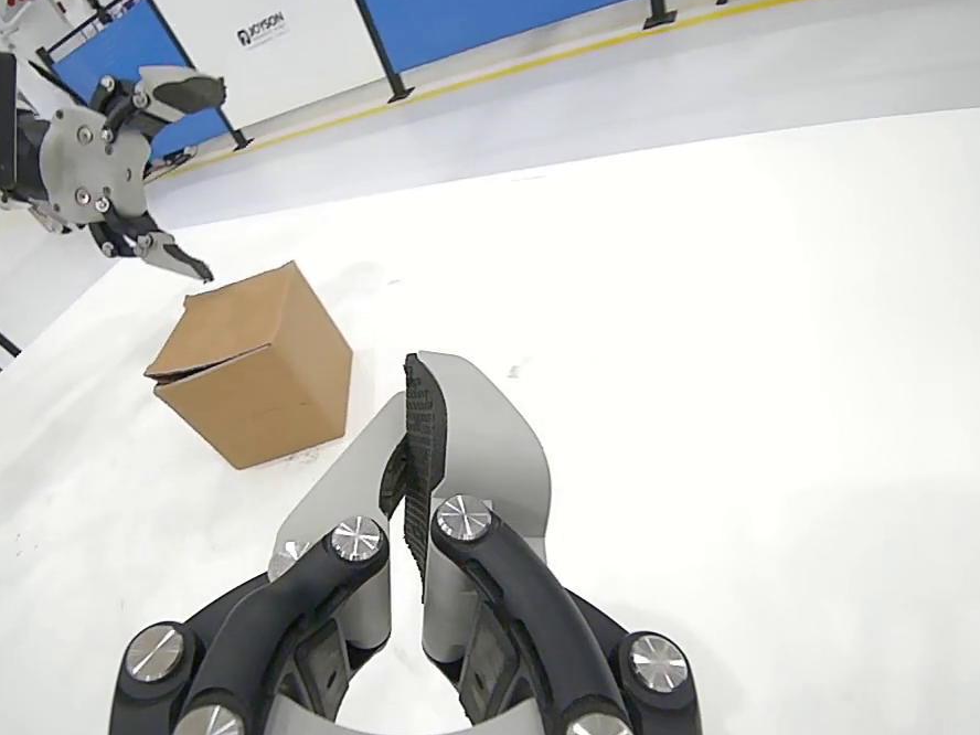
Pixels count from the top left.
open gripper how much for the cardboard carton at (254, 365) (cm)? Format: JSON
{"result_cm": 11.6}

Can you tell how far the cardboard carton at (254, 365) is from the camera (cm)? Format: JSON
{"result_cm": 28.6}

